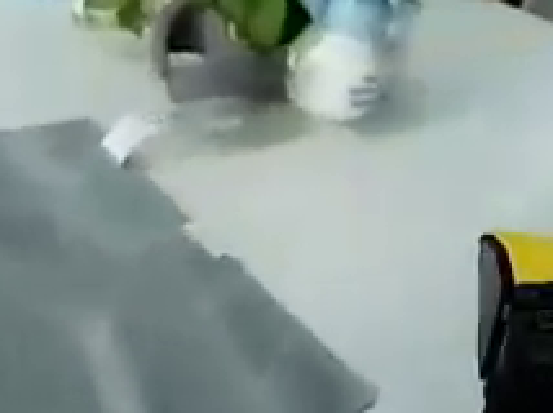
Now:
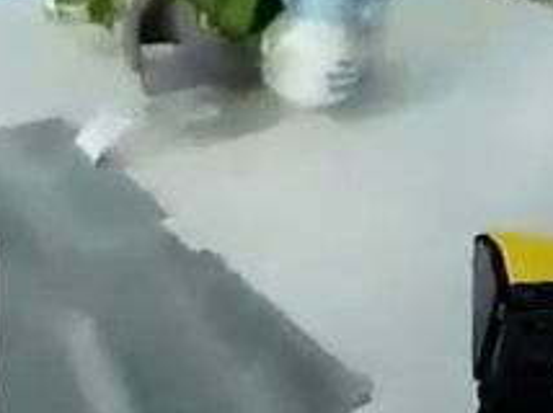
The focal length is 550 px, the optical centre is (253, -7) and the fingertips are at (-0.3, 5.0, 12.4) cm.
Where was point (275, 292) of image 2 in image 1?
[291, 300]
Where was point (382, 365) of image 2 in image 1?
[390, 372]
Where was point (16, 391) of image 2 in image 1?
[29, 389]
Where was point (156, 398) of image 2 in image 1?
[169, 397]
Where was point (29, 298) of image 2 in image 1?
[48, 297]
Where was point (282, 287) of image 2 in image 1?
[299, 295]
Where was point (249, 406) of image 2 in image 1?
[260, 407]
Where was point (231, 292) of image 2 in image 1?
[248, 298]
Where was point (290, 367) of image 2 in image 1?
[302, 372]
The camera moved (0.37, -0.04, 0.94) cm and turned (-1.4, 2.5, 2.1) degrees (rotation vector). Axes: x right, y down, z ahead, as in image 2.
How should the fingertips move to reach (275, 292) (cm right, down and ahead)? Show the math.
Match in image 1: (291, 300)
Lens distortion: too large to triangulate
Estimated depth: about 30.6 cm
Right of the camera: about 1.4 cm
Down from the camera: about 18.7 cm
From the fingertips = (right, down, depth) - fingertips = (1.4, 18.7, 30.6) - (-0.3, 5.0, 12.4) = (1.7, 13.7, 18.2) cm
Between the fingers? no
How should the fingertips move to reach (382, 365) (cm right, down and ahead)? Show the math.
Match in image 1: (390, 372)
Lens distortion: too large to triangulate
Estimated depth: about 25.4 cm
Right of the camera: about 7.4 cm
Down from the camera: about 21.2 cm
From the fingertips = (right, down, depth) - fingertips = (7.4, 21.2, 25.4) - (-0.3, 5.0, 12.4) = (7.7, 16.2, 13.0) cm
Between the fingers? no
